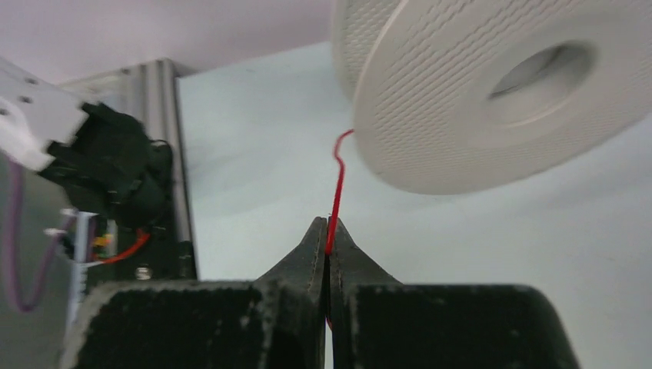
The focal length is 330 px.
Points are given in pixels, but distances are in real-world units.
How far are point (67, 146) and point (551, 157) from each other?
1.258 ft

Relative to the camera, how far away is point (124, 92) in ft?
1.755

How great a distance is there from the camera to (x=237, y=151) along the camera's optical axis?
0.460 m

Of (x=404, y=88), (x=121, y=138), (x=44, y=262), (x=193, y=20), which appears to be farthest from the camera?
(x=193, y=20)

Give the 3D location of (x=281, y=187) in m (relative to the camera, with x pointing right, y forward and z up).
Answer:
(-0.060, 0.424, -0.002)

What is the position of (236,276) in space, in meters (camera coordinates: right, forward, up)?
(-0.102, 0.363, -0.099)

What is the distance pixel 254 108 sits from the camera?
1.658 feet

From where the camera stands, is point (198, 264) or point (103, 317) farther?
point (198, 264)

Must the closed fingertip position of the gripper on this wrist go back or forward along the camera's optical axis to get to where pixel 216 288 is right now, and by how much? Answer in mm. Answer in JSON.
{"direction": "back", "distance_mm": 115}

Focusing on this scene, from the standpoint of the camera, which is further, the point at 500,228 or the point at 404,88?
the point at 500,228

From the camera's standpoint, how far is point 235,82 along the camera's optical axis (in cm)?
53.8

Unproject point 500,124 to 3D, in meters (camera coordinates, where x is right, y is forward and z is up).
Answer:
(0.099, 0.189, 0.036)

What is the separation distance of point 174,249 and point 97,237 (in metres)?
0.103

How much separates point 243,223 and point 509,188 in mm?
330

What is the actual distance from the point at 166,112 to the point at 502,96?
0.478 metres

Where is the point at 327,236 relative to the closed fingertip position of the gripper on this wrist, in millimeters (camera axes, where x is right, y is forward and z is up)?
(0, -32, -1)

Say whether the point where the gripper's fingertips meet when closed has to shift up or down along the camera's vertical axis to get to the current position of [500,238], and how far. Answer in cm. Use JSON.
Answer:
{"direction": "down", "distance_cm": 4.3}

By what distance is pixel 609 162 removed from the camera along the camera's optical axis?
424mm

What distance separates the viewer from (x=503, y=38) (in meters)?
0.139

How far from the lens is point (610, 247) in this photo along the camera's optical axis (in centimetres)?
36.2

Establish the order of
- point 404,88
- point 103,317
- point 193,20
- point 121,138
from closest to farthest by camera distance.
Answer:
point 103,317, point 404,88, point 121,138, point 193,20

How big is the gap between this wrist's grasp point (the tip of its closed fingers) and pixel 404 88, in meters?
0.072

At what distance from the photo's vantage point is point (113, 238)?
38.7 centimetres

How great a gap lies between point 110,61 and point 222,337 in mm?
678

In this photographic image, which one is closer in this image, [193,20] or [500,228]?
[500,228]

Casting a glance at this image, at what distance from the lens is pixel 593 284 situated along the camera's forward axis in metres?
0.341

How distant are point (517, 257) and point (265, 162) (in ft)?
1.062
